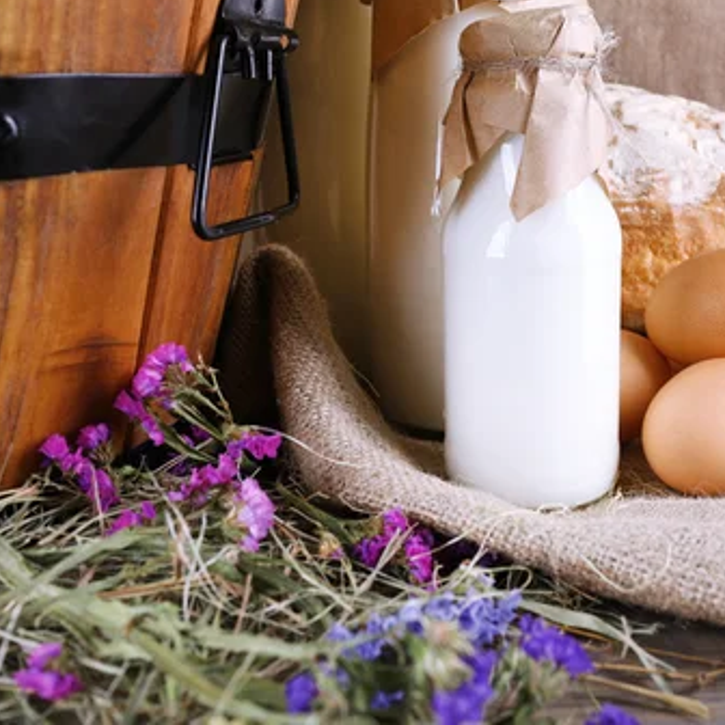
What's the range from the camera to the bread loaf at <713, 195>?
~77.5 cm

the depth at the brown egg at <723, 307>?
~65.2 cm

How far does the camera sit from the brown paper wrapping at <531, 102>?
~59.0 cm

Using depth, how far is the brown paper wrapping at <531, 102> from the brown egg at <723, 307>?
~11.8 cm

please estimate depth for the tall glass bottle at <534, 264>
~60.4 cm

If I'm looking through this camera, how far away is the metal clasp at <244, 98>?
~63.0 cm

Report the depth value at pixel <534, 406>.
~61.5 cm

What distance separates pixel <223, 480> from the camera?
~57.8 cm

